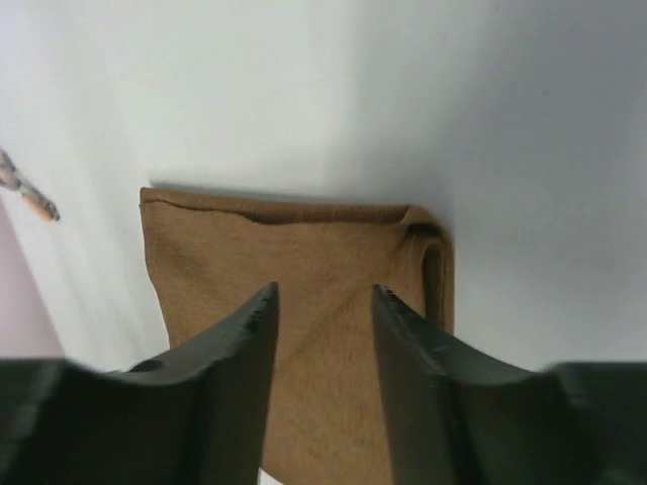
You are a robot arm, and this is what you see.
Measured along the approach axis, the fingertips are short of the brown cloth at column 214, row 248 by 8.7 cm.
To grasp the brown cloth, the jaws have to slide left.
